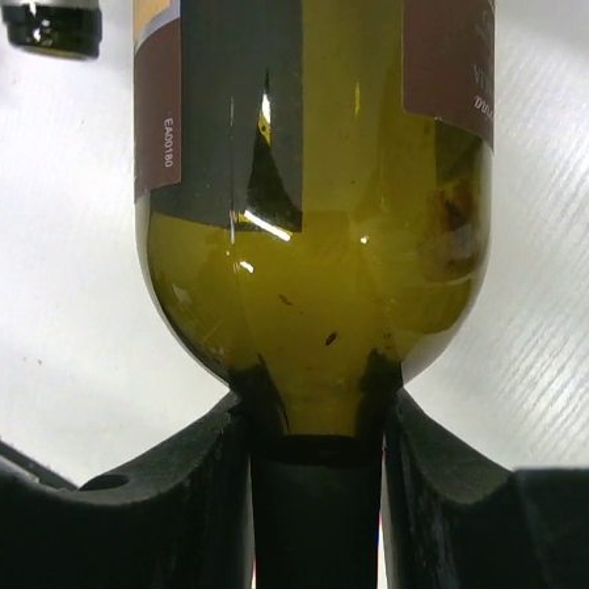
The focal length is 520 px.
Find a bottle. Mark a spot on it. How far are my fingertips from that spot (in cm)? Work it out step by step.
Where the fingertips would meet: pixel (322, 385), depth ≈ 14.9 cm
Bottle: pixel (315, 138), depth ≈ 8.0 cm
Ahead = object depth − fingertip depth = 8.0 − 14.9 = -6.9 cm
Right of the fingertips ≈ 0.2 cm
Down from the fingertips ≈ -4.7 cm
Distance = √(ahead² + right² + down²) = √((-6.9)² + 0.2² + (-4.7)²) = 8.4 cm
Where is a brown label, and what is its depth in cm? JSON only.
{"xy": [449, 33], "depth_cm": 8.5}
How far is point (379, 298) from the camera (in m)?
0.087
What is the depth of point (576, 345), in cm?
21.9
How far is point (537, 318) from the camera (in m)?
0.218
